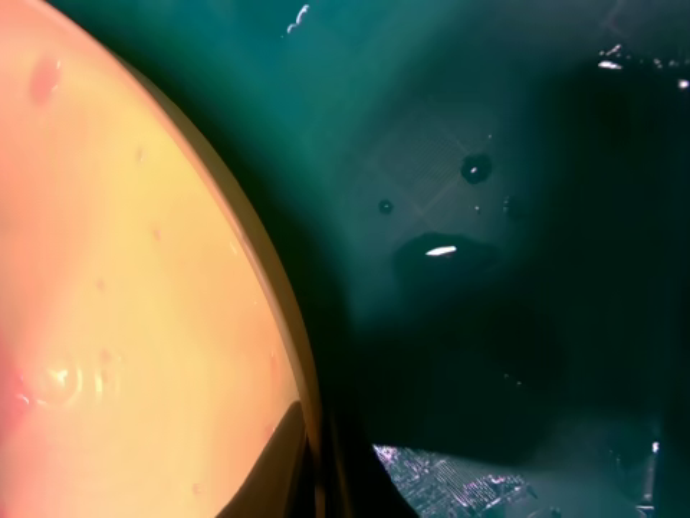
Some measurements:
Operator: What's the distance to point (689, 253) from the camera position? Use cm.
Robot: Approximately 7.3 centimetres.
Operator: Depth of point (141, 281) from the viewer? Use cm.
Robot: Approximately 10.3 centimetres.
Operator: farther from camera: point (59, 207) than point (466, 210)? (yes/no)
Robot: Yes.
